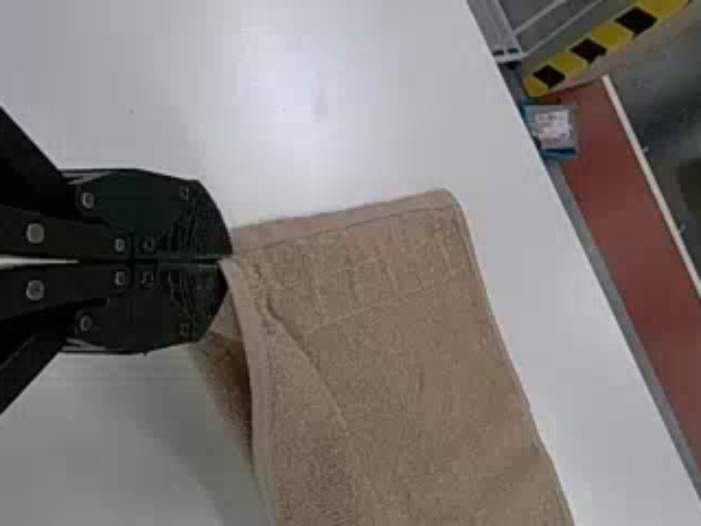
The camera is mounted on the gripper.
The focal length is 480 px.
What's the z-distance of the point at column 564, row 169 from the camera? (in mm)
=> 2063 millimeters
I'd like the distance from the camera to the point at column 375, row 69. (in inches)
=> 15.0 inches
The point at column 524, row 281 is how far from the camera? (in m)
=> 0.413 meters
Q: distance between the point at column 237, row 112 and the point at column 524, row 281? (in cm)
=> 27.5 centimeters
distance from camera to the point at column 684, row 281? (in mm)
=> 2475 millimeters
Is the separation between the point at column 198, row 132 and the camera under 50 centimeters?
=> Yes
